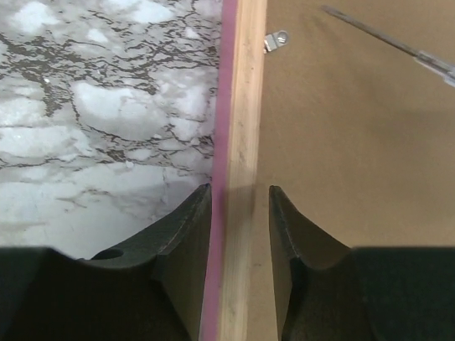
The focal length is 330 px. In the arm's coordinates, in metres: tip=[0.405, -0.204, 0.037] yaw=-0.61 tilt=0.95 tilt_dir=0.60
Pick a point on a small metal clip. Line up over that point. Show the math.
Small metal clip: pixel (275, 40)
Going straight down, the gripper lands at: (237, 192)
Gap right in the image: about 0.025 m
Gap up in the image: about 0.075 m
Image right, in the arm's axes = (cos(yaw), sin(yaw)) = (cos(-0.61), sin(-0.61)) = (0.820, -0.573)
Image up, in the arm's axes = (-sin(yaw), cos(yaw)) = (0.573, 0.820)
Move = gap right * image right + gap up * image up = 0.025 * (0.820, -0.573) + 0.075 * (0.573, 0.820) = (0.063, 0.047) m
Goal = tip + move = (0.405, -0.204) + (0.063, 0.047) = (0.468, -0.157) m
Distance to move = sqrt(0.063^2 + 0.047^2) = 0.079 m
Lined up already (within 0.02 m)? 0.079 >= 0.02, so no
